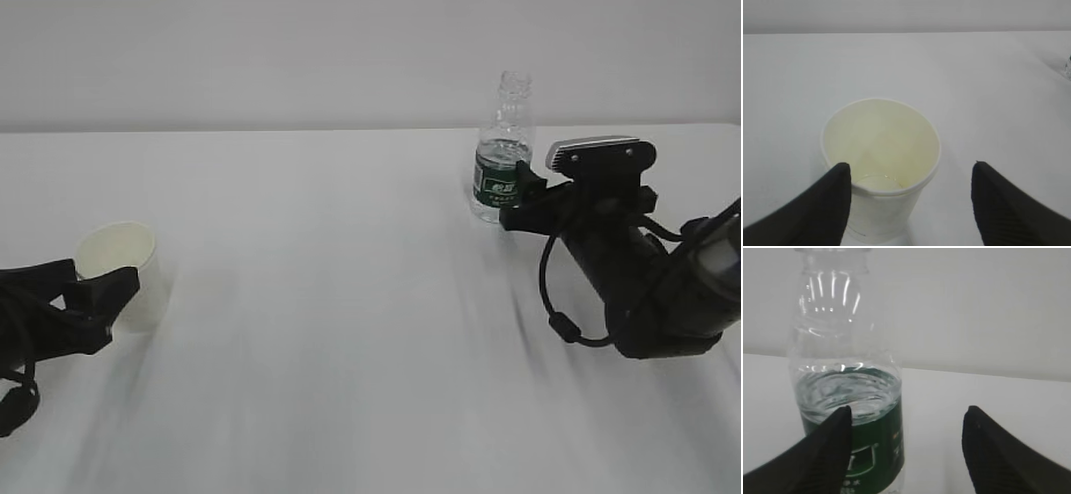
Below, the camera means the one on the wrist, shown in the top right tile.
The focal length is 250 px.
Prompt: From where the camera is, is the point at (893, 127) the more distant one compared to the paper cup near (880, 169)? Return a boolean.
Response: false

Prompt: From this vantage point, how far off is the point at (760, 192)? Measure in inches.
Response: Somewhere near 7.8 in.

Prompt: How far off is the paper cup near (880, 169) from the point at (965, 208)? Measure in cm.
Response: Roughly 7.7 cm.

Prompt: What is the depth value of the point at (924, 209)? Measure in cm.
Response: 20.3 cm or so.

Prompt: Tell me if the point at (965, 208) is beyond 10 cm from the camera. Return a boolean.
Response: true

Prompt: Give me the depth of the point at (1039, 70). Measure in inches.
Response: It's about 16.5 in away.

